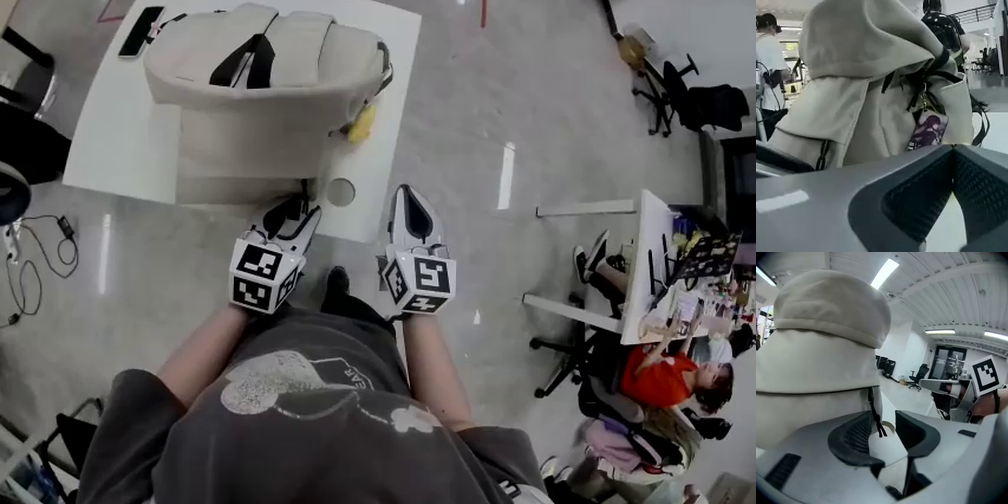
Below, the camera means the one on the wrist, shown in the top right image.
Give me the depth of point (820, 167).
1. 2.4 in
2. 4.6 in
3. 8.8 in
3
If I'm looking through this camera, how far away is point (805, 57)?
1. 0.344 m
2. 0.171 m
1
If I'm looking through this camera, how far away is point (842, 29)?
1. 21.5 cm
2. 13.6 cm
1
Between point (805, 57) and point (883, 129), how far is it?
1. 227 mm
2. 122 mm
1
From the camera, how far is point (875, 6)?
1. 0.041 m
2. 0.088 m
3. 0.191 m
3
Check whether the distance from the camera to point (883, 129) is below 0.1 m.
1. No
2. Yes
1
